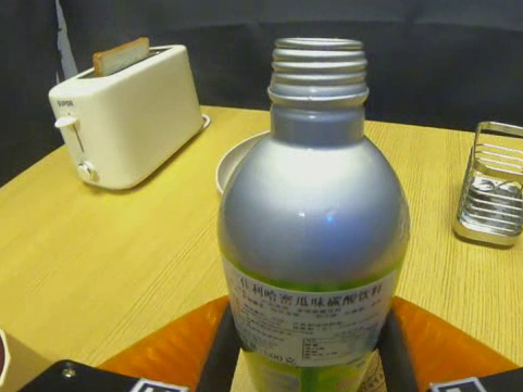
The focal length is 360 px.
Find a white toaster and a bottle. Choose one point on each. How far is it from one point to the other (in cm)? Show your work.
White toaster: pixel (127, 116), depth ≈ 40.4 cm
Bottle: pixel (316, 214), depth ≈ 8.7 cm
Difference across the image ≈ 24.9 cm
Depth difference = 40.4 - 8.7 = 31.7 cm
Straight-line distance = √(difference across the image² + depth difference²) = √(24.9² + 31.7²) = 40.3 cm
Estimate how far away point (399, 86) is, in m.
0.628
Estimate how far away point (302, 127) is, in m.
0.091
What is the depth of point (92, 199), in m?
0.424
